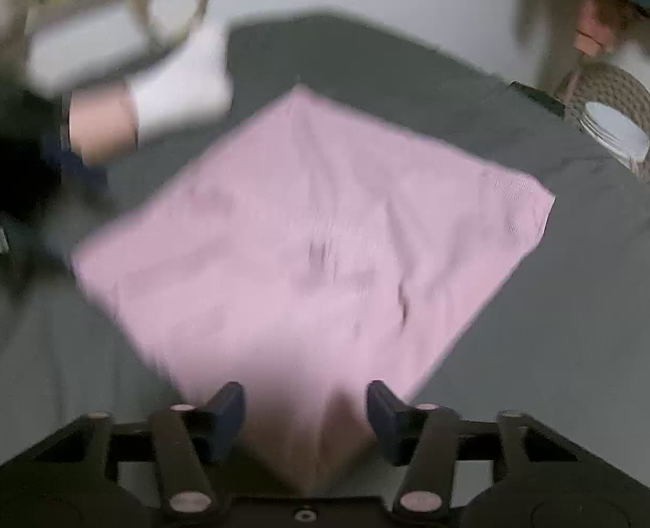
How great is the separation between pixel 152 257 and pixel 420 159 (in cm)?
23.7

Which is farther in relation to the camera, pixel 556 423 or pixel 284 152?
pixel 284 152

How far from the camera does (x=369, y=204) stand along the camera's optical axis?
0.963 feet

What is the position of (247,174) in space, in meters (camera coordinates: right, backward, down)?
(-0.066, -0.330, -0.078)

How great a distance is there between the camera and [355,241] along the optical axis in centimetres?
26.9

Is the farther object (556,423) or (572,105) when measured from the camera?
(572,105)

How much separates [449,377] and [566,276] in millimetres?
140

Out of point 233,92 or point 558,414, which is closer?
point 558,414

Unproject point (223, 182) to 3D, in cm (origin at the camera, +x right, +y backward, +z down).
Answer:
(-8.5, -32.4, -7.1)

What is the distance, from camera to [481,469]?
0.17 m

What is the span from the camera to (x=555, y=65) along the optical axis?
1227 millimetres

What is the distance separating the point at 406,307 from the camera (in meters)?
0.24

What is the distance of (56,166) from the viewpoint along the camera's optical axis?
0.22 meters

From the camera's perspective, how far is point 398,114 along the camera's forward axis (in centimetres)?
41.8

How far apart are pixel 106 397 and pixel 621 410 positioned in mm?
342

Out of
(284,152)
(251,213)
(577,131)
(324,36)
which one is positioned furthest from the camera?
(324,36)

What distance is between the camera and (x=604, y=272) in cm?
27.2

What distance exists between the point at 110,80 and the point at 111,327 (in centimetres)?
50.9

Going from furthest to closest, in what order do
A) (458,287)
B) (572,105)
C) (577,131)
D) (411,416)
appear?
(572,105) → (577,131) → (458,287) → (411,416)

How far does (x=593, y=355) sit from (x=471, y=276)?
10.8 centimetres

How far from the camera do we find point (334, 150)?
0.35 meters

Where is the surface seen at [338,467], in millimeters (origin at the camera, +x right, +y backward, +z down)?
(8, -183, 103)

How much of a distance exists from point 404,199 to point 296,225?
0.281ft
